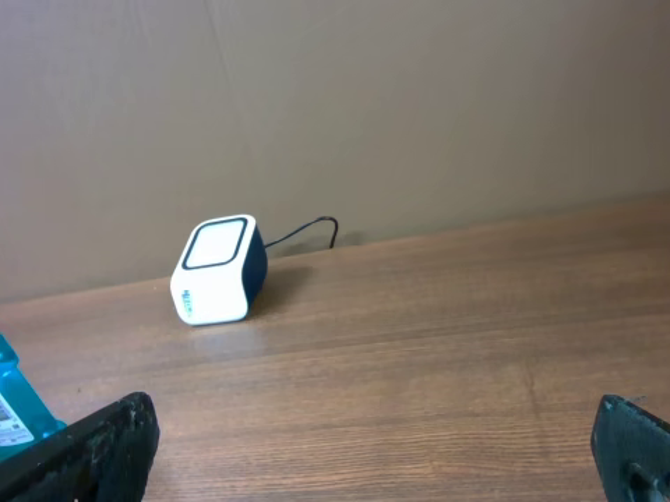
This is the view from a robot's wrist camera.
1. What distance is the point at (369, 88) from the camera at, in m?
The point at (369, 88) sits about 0.553 m away.
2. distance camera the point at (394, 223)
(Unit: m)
0.631 m or so.
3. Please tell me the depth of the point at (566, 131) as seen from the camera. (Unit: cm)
Roughly 54.1 cm.
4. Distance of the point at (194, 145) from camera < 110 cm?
Yes.
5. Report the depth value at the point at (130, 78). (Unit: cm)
The point at (130, 78) sits about 59.0 cm away.
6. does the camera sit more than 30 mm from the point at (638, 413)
Yes.
